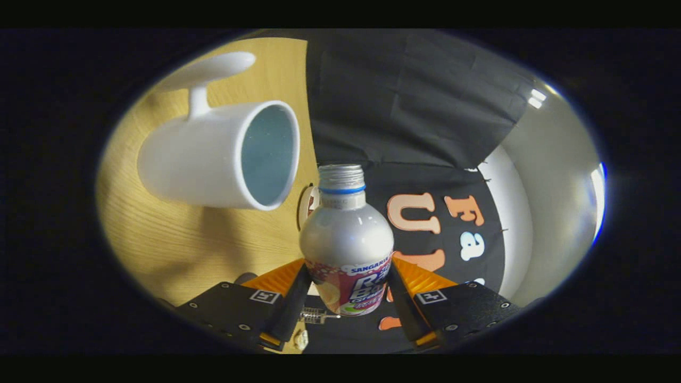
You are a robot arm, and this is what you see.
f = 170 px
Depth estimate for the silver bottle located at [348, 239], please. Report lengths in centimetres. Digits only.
9.4
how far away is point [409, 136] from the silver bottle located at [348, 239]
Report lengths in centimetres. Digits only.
88.3
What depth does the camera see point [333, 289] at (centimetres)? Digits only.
10.6
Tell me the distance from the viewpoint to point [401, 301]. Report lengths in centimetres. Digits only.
9.0
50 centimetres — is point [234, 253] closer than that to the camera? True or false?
true
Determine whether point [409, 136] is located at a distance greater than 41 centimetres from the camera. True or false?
true
